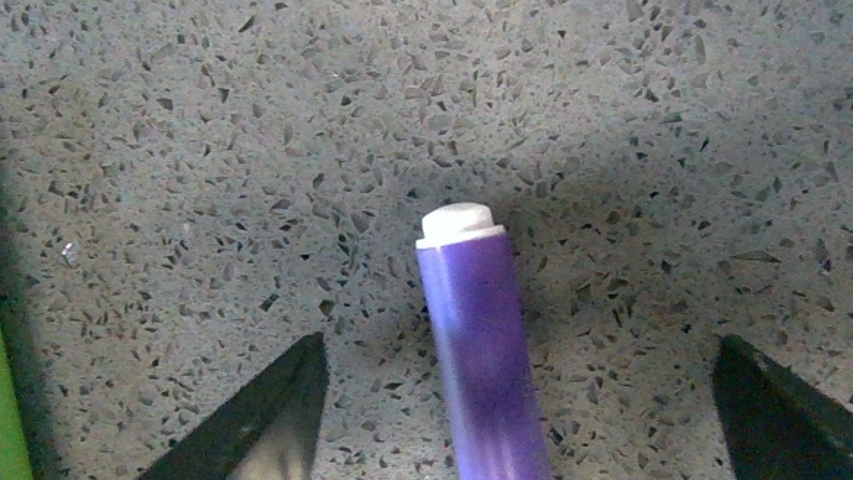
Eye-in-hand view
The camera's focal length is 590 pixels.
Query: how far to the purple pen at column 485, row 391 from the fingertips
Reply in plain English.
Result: Measured at the fingertips, my distance to the purple pen at column 485, row 391 is 9 mm.
